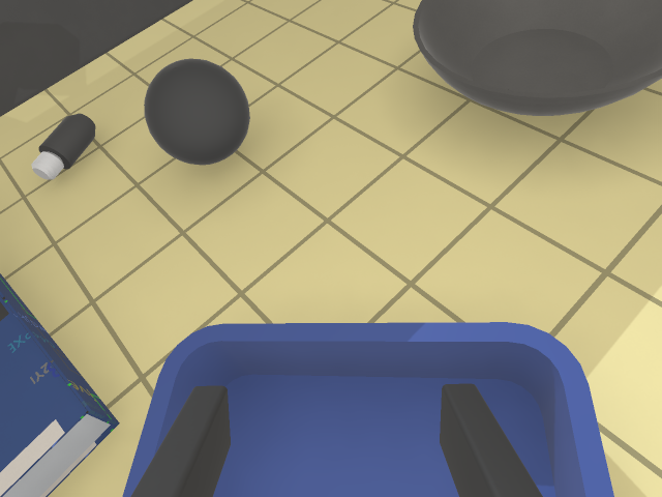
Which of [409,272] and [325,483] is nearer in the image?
[325,483]

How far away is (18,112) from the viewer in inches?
13.93

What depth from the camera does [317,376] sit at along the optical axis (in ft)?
0.608

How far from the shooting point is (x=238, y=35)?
1.167ft

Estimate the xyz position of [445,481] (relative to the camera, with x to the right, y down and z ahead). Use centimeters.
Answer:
(3.8, 7.9, 15.6)

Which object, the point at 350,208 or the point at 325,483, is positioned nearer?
the point at 325,483

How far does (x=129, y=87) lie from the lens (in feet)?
1.126

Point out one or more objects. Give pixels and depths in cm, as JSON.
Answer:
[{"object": "bowl", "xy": [542, 51], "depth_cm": 27.0}, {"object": "ball", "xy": [197, 112], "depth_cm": 23.2}, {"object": "plug", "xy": [64, 146], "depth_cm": 28.8}]

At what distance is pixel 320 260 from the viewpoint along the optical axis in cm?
22.1

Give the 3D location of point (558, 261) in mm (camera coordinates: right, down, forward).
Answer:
(97, 6, 197)

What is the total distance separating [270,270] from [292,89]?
5.51 inches

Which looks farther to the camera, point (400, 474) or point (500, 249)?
point (500, 249)

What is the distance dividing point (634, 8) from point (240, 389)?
0.285 m

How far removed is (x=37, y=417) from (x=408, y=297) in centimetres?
15.5

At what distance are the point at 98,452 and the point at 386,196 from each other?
171 mm

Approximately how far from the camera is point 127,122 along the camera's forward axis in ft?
1.042

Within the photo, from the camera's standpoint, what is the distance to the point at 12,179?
306 millimetres

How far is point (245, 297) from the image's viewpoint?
21.7cm
